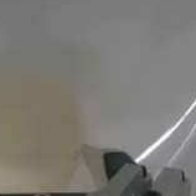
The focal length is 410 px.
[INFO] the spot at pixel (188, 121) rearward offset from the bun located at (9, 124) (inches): 2
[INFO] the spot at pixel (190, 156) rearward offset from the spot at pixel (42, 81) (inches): 2
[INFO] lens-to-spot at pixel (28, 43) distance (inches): 9
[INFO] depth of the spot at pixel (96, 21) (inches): 10
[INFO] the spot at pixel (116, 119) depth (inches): 11
